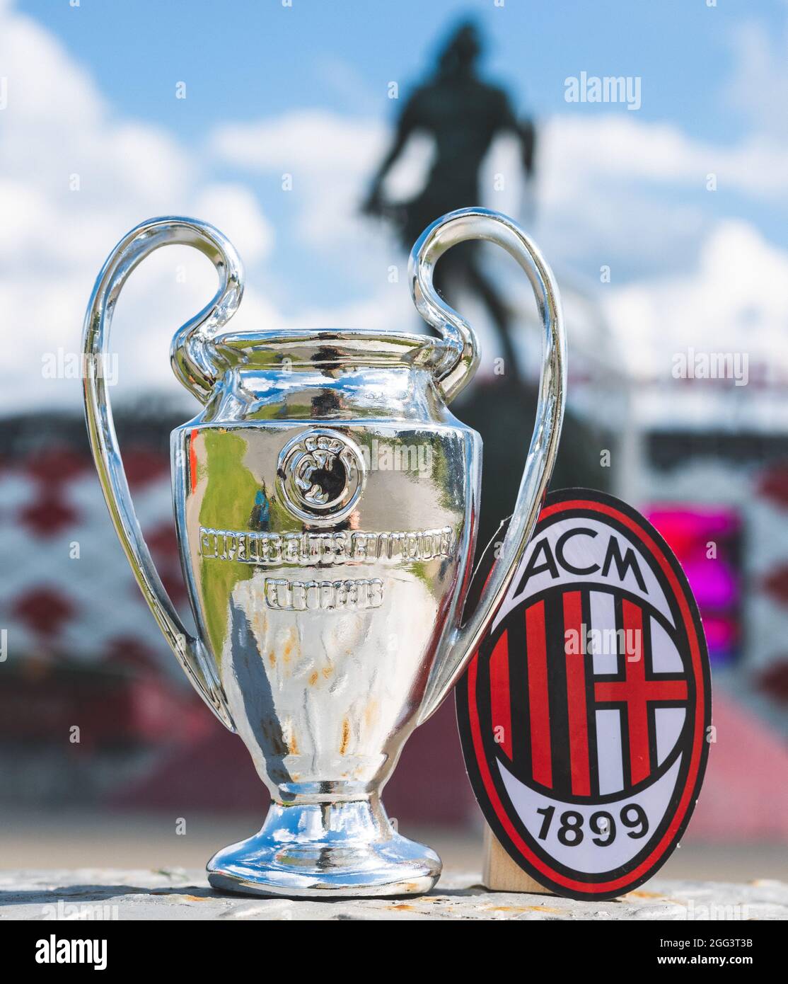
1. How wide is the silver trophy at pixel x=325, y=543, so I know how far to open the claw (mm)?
85 mm
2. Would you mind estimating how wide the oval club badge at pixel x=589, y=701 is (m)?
0.057 m
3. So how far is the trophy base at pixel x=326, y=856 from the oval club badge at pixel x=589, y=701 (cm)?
6.9 cm
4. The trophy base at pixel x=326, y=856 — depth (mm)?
406 mm
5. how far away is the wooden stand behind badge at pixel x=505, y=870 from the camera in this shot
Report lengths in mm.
429 mm
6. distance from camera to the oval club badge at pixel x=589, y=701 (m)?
0.429 m
